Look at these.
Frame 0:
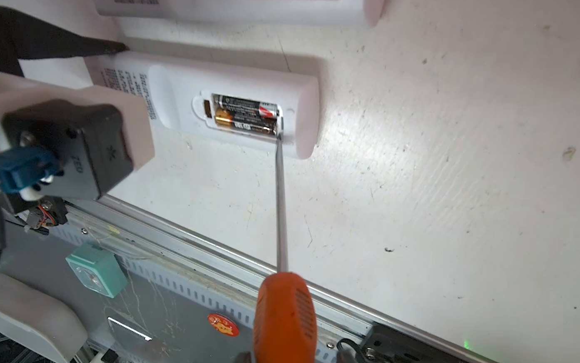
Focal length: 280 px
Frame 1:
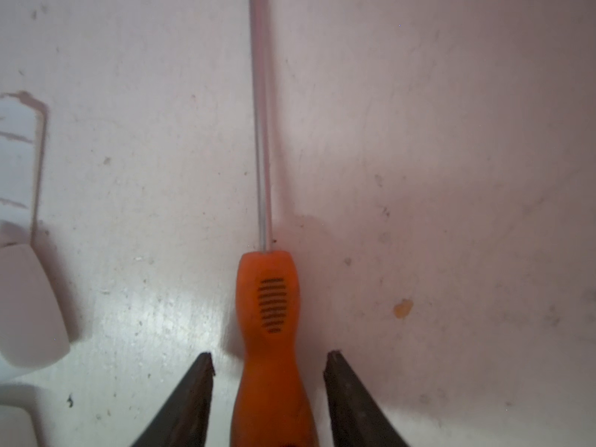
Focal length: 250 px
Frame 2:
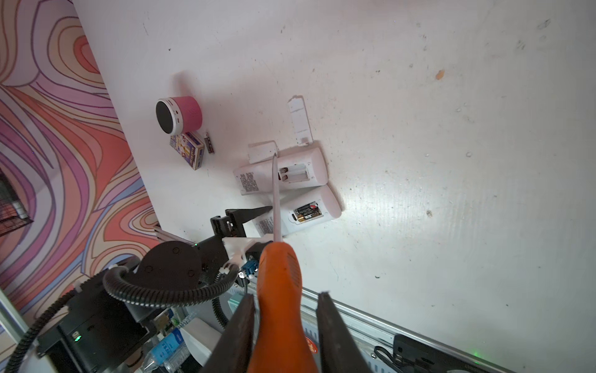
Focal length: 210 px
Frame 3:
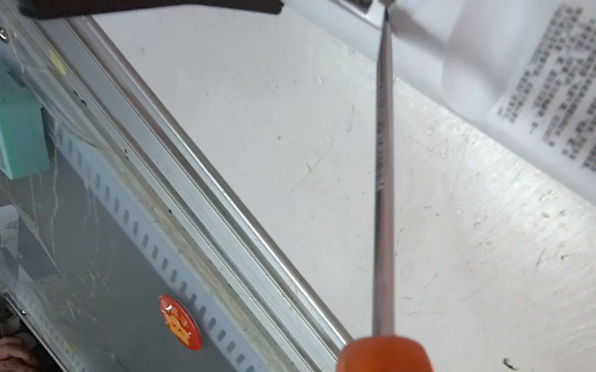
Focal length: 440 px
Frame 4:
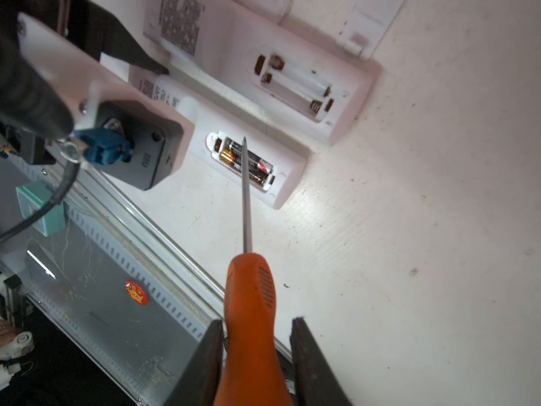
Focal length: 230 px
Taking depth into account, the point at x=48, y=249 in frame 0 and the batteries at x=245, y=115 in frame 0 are 48.1 centimeters apart.
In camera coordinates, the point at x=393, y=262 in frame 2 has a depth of 28.5 centimeters.
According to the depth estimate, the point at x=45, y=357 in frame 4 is 68.0 centimeters from the camera.
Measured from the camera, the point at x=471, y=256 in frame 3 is 17.1 centimeters away.
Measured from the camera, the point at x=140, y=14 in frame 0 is 18.2 centimeters away.
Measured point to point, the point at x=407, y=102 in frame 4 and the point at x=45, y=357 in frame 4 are 109.5 centimeters apart.
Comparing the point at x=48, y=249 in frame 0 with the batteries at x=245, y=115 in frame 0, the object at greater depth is the point at x=48, y=249 in frame 0.
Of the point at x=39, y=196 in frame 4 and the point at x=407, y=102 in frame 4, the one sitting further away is the point at x=39, y=196 in frame 4.
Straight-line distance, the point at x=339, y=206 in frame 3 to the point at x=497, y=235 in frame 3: 7.9 centimeters.
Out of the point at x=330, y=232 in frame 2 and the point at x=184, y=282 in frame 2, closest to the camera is the point at x=184, y=282 in frame 2.
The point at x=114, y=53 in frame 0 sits 20.4 centimeters from the camera.
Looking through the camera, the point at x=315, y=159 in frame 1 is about 9.6 centimeters away.
